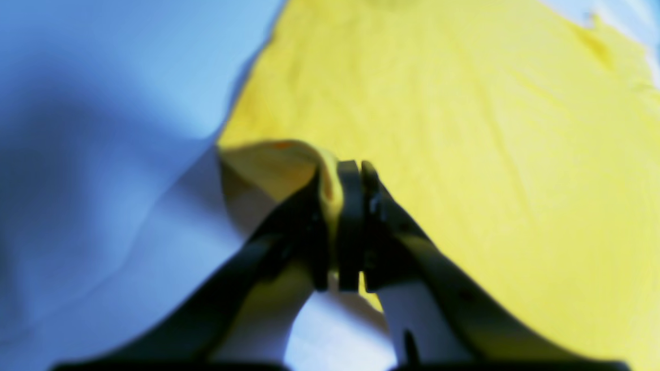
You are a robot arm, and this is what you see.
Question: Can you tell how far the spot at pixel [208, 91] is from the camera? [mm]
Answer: 213

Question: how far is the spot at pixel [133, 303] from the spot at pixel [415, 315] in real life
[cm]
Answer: 16.3

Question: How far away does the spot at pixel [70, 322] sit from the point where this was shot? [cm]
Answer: 15.8

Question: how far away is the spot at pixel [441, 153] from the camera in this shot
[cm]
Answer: 27.2

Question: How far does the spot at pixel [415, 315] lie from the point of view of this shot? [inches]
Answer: 2.8

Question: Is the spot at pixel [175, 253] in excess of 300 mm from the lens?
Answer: No.

